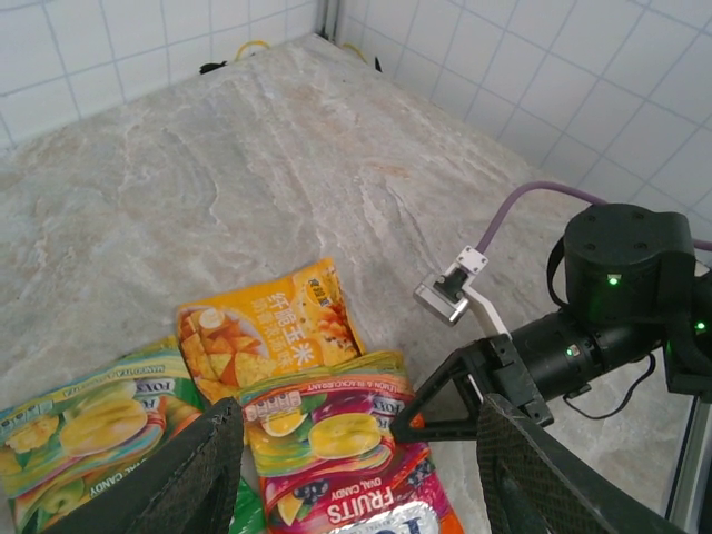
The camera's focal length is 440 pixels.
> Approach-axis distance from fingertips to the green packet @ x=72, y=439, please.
Around 13.0 cm.
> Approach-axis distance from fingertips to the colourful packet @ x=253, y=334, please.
Around 22.4 cm.
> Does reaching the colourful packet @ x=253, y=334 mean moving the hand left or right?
Left.
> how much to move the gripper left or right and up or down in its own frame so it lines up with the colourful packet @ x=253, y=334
Left: 8.6 cm, down: 14.0 cm.
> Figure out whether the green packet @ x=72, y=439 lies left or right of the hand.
Left.
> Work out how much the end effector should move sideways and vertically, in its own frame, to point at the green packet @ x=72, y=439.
Left: 18.7 cm, down: 15.7 cm.
